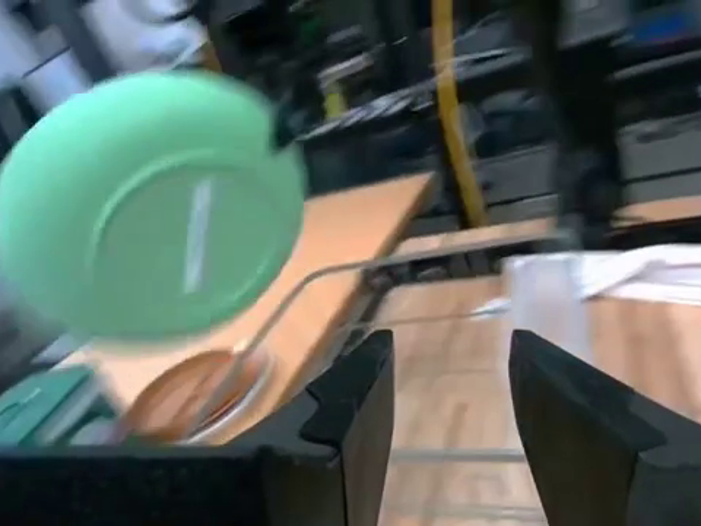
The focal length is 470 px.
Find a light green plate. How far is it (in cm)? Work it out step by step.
Location: (145, 218)
Edges: (144, 73), (144, 339)
Span in the image = 339 - 73 = 266 px
True span: about 20.6 cm
Depth = focal length * true span / span in the image = 470 * 20.6 / 266 = 36.4 cm
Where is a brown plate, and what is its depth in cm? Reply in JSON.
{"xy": [168, 403], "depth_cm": 71.2}
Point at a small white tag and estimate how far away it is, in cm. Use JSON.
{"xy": [200, 206], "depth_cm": 36.4}
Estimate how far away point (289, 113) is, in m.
0.393
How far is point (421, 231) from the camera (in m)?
1.159
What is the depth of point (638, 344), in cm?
57.3
